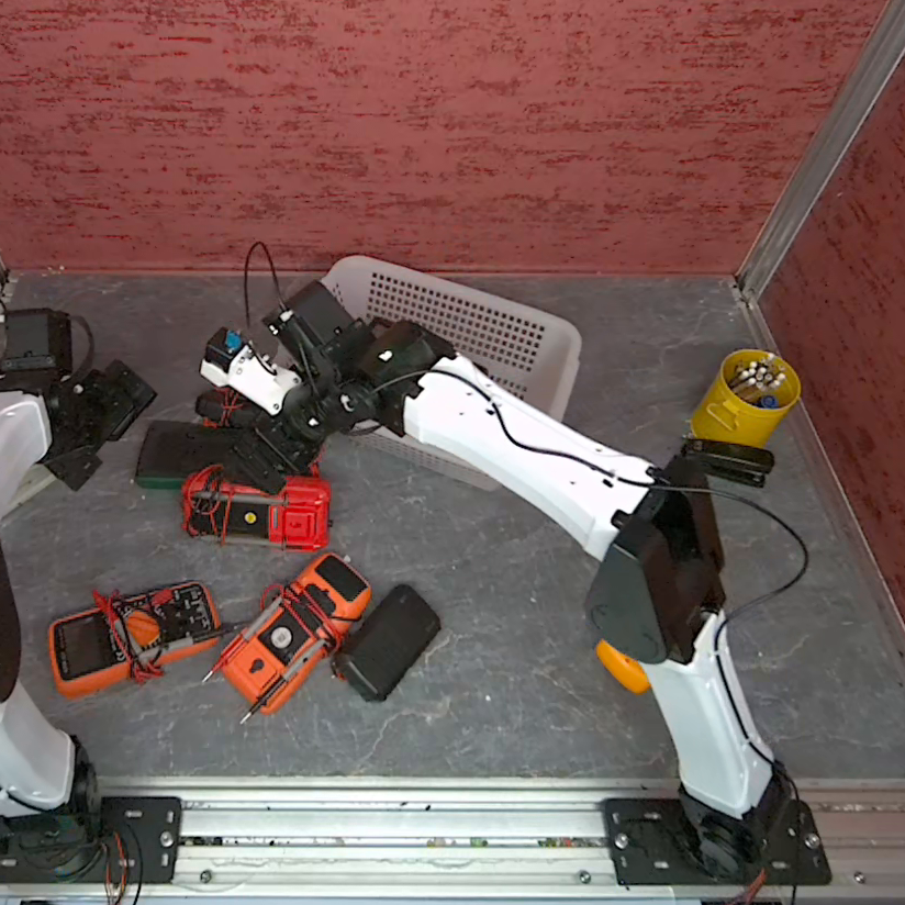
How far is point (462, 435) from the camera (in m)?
0.591
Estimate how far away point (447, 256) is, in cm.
125.0
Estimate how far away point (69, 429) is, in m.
0.776
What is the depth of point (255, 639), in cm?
84.3
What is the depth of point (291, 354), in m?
0.699
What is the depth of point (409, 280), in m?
1.108
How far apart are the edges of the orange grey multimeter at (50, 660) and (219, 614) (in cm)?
17.6
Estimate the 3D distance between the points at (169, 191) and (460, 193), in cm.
42.0
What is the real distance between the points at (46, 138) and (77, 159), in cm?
4.8
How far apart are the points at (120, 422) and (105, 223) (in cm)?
45.5
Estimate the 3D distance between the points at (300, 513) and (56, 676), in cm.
29.9
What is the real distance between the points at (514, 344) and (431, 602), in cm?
37.0
